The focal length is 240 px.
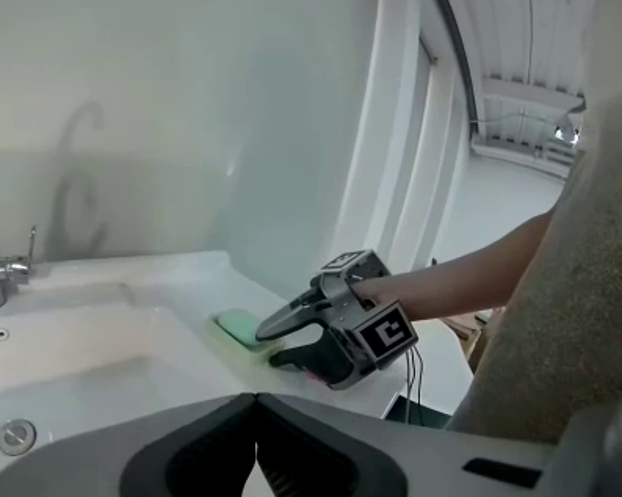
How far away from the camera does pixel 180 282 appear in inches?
18.26

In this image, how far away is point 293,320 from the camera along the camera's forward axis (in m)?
0.286

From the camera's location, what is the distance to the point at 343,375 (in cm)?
26.1

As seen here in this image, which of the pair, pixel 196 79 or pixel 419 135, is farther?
pixel 419 135

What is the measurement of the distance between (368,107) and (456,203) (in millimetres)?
2485

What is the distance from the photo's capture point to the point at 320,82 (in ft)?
2.897

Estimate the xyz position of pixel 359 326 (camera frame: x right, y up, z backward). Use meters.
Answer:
(0.050, -0.076, -0.228)

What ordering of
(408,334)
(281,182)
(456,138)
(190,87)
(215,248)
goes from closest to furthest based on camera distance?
(408,334) < (190,87) < (215,248) < (281,182) < (456,138)

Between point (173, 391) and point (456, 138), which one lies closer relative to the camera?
point (173, 391)

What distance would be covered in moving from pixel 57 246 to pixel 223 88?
599mm

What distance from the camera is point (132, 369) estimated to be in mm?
296

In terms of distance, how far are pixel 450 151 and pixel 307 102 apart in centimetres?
229.0

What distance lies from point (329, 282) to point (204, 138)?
0.545 m

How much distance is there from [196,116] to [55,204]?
41.2 cm

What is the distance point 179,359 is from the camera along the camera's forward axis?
322mm

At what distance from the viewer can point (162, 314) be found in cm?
34.9

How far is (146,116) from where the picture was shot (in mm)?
443

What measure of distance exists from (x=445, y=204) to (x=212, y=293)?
2.727 m

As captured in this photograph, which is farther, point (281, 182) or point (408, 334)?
point (281, 182)

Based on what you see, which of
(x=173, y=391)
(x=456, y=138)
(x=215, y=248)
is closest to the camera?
(x=173, y=391)

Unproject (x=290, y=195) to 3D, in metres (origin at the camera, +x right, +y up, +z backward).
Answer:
(-0.075, 0.210, -0.926)

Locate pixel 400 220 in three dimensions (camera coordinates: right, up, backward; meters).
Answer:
(0.762, 0.245, -2.048)

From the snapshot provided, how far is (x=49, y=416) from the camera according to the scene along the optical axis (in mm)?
157
